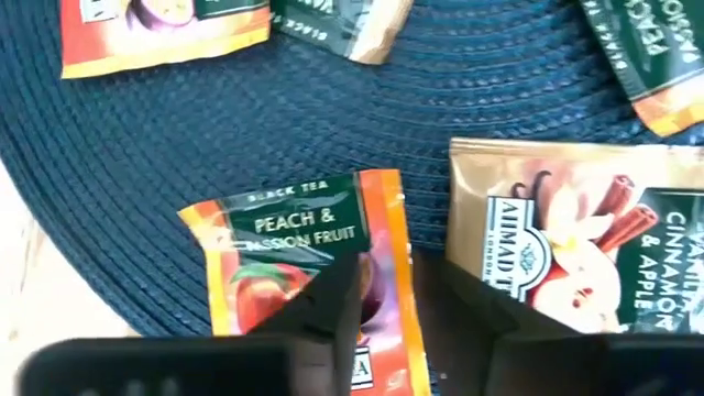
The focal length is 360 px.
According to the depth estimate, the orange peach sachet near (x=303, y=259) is 3 inches from the camera.
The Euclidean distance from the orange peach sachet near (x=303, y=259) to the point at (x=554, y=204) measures 2 inches.
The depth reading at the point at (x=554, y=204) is 3 inches.
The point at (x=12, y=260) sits 4 inches from the camera.
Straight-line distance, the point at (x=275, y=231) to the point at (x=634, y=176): 3 inches.
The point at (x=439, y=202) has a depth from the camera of 3 inches.
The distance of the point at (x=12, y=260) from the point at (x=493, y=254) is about 5 inches.
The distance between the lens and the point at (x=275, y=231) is 3 inches.
